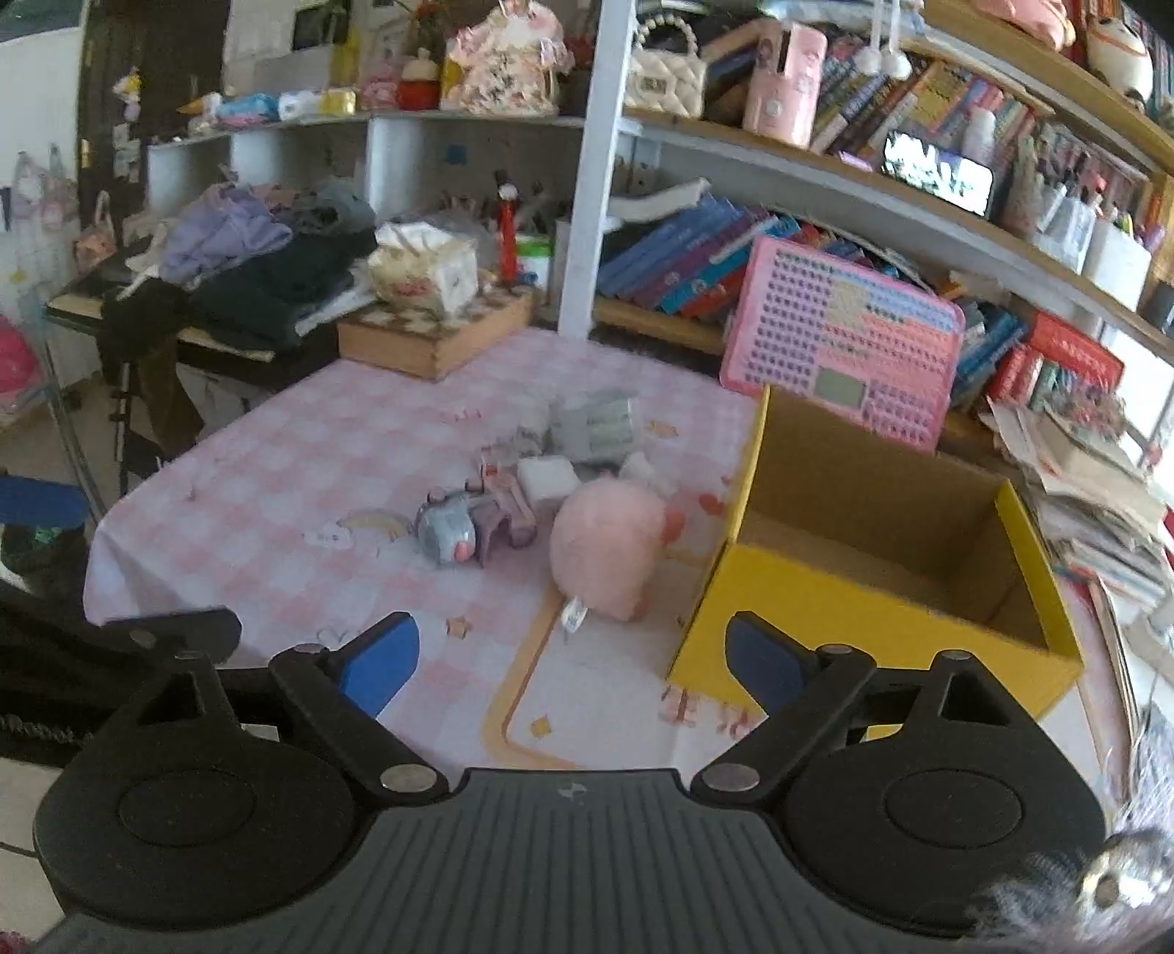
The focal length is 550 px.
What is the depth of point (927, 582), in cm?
42.0
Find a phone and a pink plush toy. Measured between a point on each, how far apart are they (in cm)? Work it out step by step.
Phone: pixel (952, 177), depth ≈ 48.2 cm
Pink plush toy: pixel (613, 528), depth ≈ 32.4 cm
Difference across the image ≈ 62.3 cm
Depth difference = 48.2 − 32.4 = 15.8 cm
Straight-line distance = √(difference across the image² + depth difference²) = √(62.3² + 15.8²) = 64.3 cm
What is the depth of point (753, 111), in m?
0.528
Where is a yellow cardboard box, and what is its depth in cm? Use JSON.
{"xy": [866, 541], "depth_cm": 44.0}
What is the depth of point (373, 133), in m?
0.741
